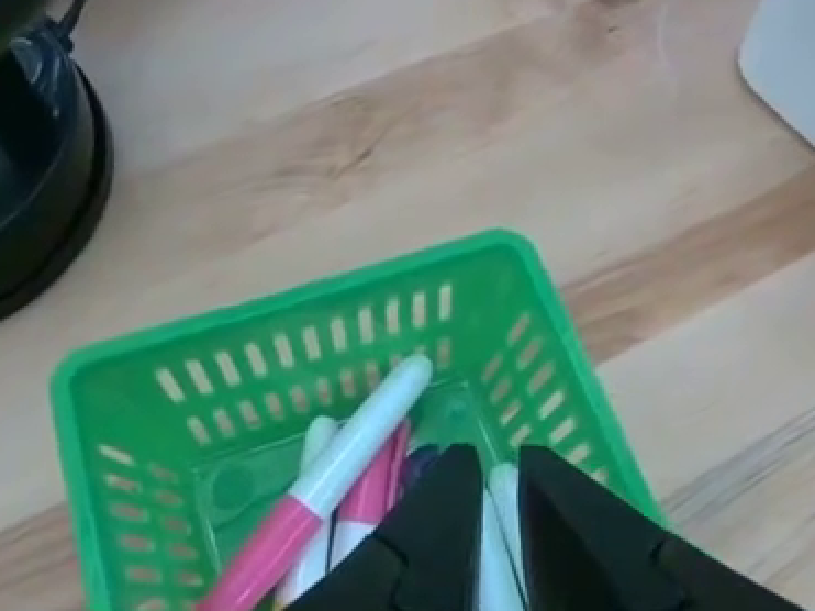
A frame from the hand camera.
1. How big is the sideways gap from the hand to the green tray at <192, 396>, and which way? Answer in millimetres.
The lateral shift required before the jaws line up with the green tray is 72 millimeters to the left.
2. Does reaching the pink marker at <304, 510> mean moving the hand left or right?
Relative to the end effector, the pink marker at <304, 510> falls on the left.
3. How far back from the lens is the green tray? Answer in millimetres.
In camera coordinates, the green tray has a depth of 179 millimeters.
4. According to the camera on the gripper, do we move up or down to point at the pink marker at <304, 510>?
In the camera picture, the vertical way to aim at the pink marker at <304, 510> is down.
5. find the forward offset of the pink marker at <304, 510> from the fingertips along the gripper's axis
Answer in millimetres.
Measured along the approach axis, the fingertips are short of the pink marker at <304, 510> by 57 millimeters.
